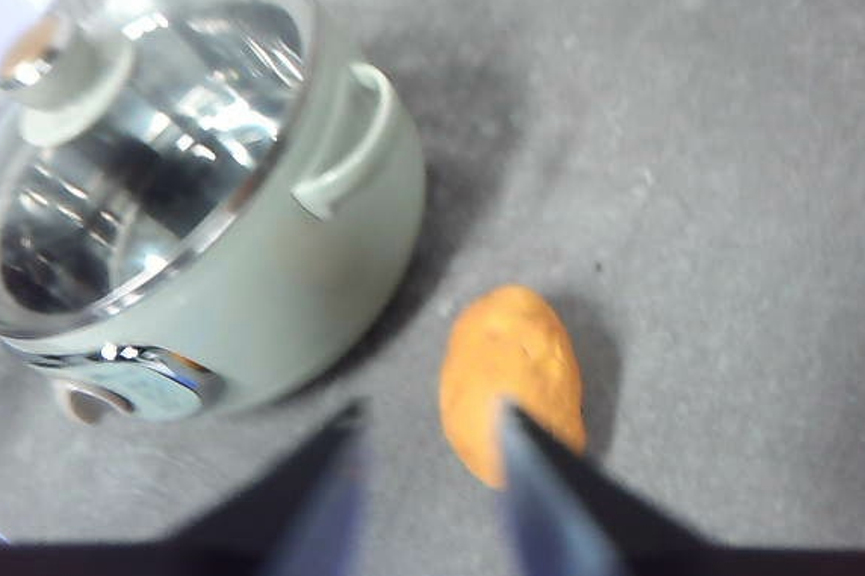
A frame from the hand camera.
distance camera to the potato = 28.6 cm.
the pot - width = 21.5 cm.
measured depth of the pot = 32.5 cm.
